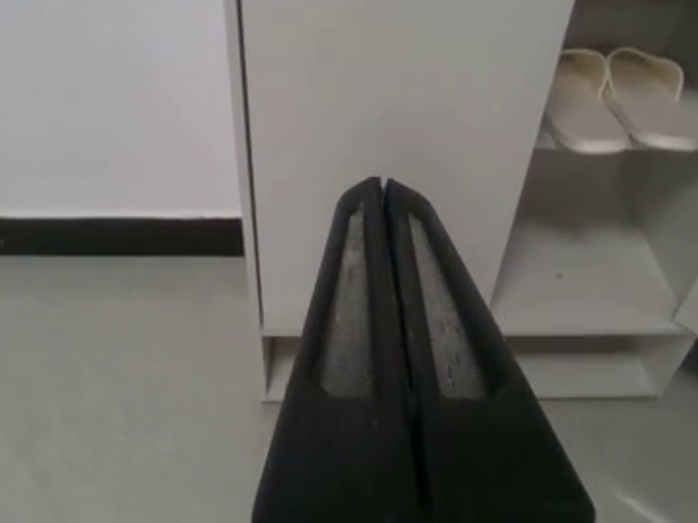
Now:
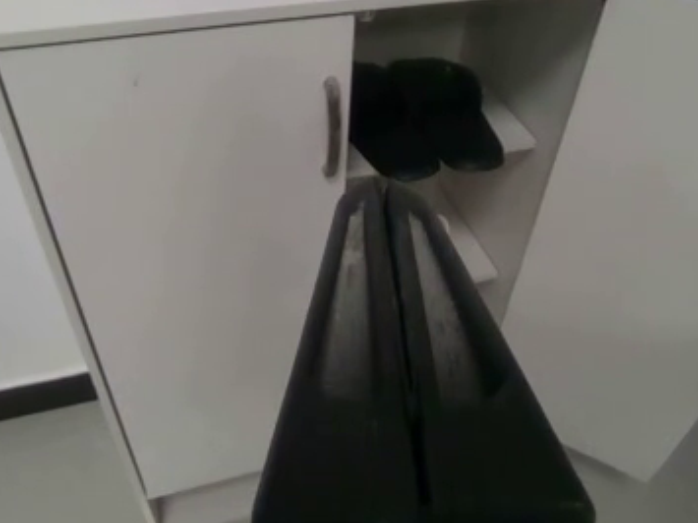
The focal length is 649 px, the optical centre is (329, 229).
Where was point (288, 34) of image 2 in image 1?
out of view
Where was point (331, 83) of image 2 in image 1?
out of view
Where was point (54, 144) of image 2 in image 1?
out of view
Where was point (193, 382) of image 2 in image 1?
[350, 164]
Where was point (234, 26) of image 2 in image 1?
out of view
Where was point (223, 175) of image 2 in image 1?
out of view
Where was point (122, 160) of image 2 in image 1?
out of view
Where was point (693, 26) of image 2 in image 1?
out of view
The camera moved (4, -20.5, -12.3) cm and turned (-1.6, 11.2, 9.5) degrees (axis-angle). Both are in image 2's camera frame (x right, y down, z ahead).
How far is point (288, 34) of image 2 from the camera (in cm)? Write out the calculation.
In image 1: out of view, so can't triangulate
Depth ≈ 41.3 cm
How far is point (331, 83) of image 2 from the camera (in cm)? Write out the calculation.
In image 1: out of view, so can't triangulate
Depth ≈ 44.4 cm
